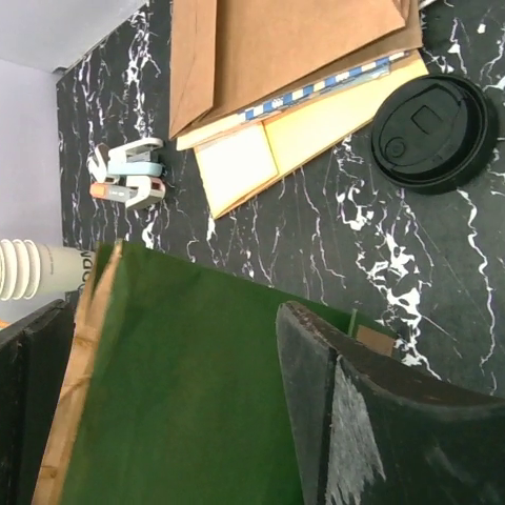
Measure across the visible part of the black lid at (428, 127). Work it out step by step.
Real size ≈ 8.8 cm
Endpoints: (393, 92), (475, 175)
Size in pixels = sqrt((475 - 393)^2 + (175 - 92)^2) = 117 px
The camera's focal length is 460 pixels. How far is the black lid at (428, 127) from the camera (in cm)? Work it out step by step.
Depth = focal length * real size / size in pixels = 460 * 8.8 / 117 = 34.6 cm
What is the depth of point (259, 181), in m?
0.496
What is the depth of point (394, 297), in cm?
39.1
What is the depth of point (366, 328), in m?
0.391
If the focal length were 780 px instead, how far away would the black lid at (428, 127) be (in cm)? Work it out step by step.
Depth = focal length * real size / size in pixels = 780 * 8.8 / 117 = 58.7 cm
